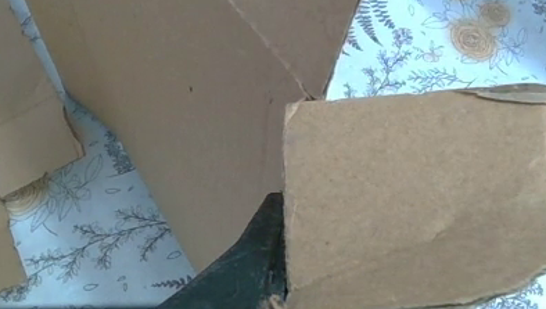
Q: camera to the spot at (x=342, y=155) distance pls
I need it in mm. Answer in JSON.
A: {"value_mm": 88}
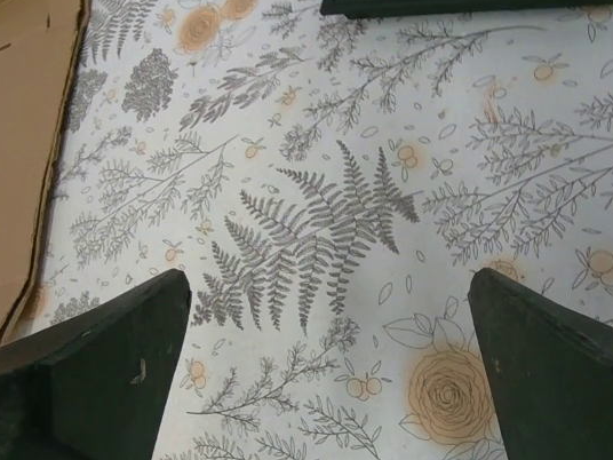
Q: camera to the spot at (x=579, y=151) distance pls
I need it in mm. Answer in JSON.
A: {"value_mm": 220}
